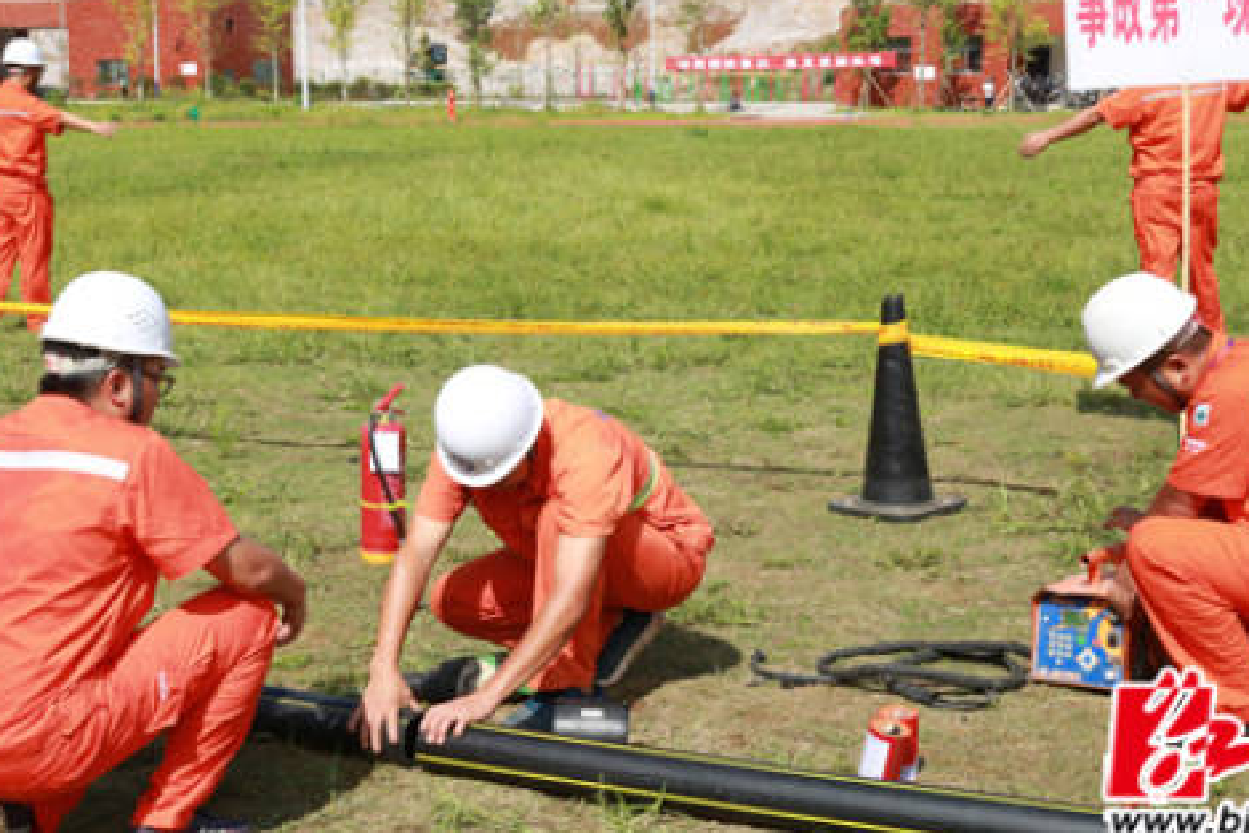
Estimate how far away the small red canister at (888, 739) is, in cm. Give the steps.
Endpoints: (890, 704), (891, 782)
Real size ≈ 19.9 cm
Apparent size = √((891 − 890)² + (782 − 704)²) = 78 px
Focal length ≈ 1460 px
Distance from the camera = focal length × real size / apparent size = 1460 × 19.9 / 78 = 372.5 cm
